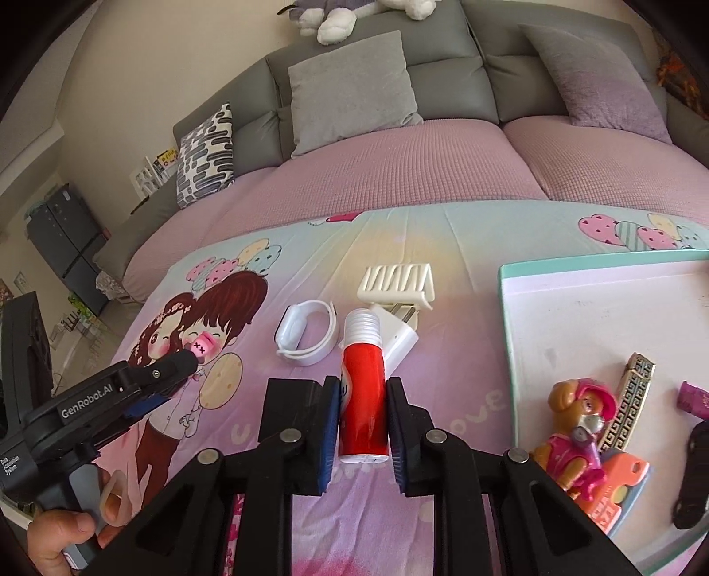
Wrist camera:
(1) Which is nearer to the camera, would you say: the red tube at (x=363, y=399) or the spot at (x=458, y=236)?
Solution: The red tube at (x=363, y=399)
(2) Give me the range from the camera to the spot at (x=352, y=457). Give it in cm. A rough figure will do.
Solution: 9cm
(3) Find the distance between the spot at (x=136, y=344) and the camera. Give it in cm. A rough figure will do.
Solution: 35cm
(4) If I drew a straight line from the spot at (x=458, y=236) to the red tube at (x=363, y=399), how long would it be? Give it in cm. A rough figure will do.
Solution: 21cm
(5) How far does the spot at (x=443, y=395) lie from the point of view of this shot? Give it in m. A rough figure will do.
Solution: 0.17m
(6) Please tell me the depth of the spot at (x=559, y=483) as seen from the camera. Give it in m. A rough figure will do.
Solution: 0.08m
